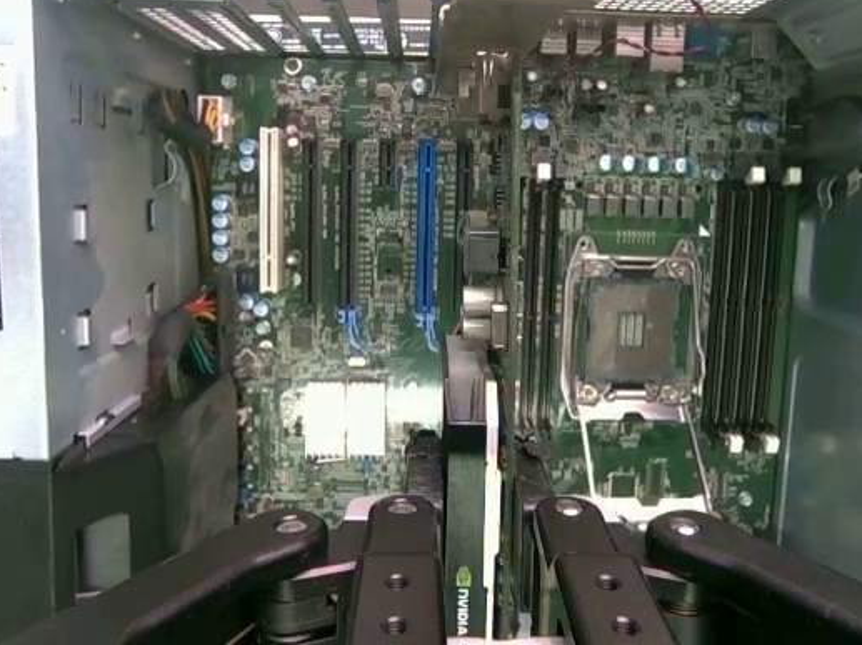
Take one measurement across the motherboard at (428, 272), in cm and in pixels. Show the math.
Real size ~ 31.2 cm
Endpoints: (219, 270), (786, 278)
Size in the image = sqrt((786 - 219)**2 + (278 - 270)**2) = 567 px
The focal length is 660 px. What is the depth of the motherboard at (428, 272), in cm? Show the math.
Depth = focal length * real size / size in the image = 660 * 31.2 / 567 = 36.3 cm
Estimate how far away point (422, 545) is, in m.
0.09
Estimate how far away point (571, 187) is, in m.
0.36
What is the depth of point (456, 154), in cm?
35.2
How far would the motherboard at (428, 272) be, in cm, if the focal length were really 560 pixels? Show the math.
Depth = focal length * real size / size in the image = 560 * 31.2 / 567 = 30.8 cm
